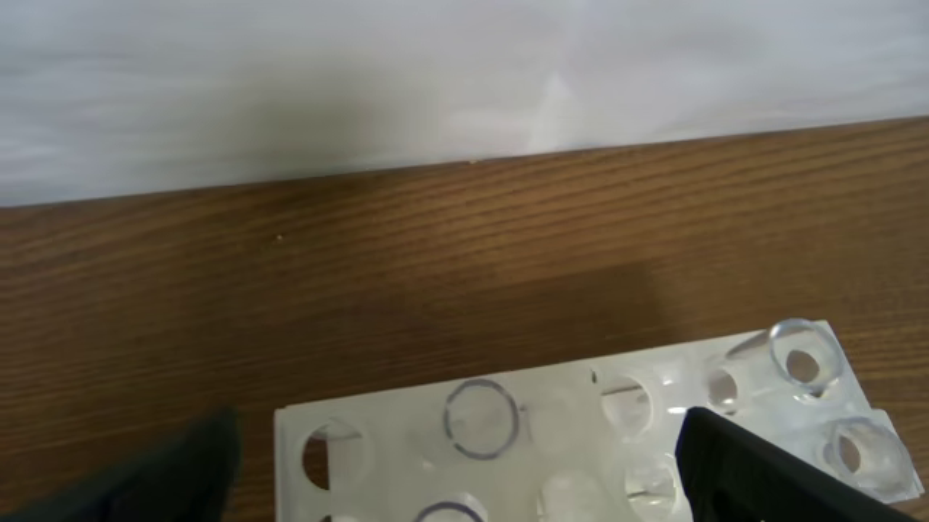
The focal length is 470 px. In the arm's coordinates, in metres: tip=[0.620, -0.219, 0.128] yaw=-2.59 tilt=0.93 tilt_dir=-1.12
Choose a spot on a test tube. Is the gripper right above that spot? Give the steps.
Test tube: pixel (781, 364)
Going straight down, the gripper lands at: (444, 451)
Offset right in the image ≈ 0.105 m
Offset up in the image ≈ 0.029 m
Image right, in the arm's axes = (cos(yaw), sin(yaw)) = (cos(-2.59), sin(-2.59)) = (-0.852, -0.524)
Image up, in the arm's axes = (-sin(yaw), cos(yaw)) = (0.524, -0.852)
Move = offset right * image right + offset up * image up = 0.105 * (-0.852, -0.524) + 0.029 * (0.524, -0.852) = (-0.074, -0.080) m
Goal = tip + move = (0.620, -0.219) + (-0.074, -0.080) = (0.546, -0.299) m
Distance to move = sqrt((-0.074)^2 + (-0.080)^2) = 0.109 m
Lined up (within 0.02 m)? 0.109 >= 0.02, so no
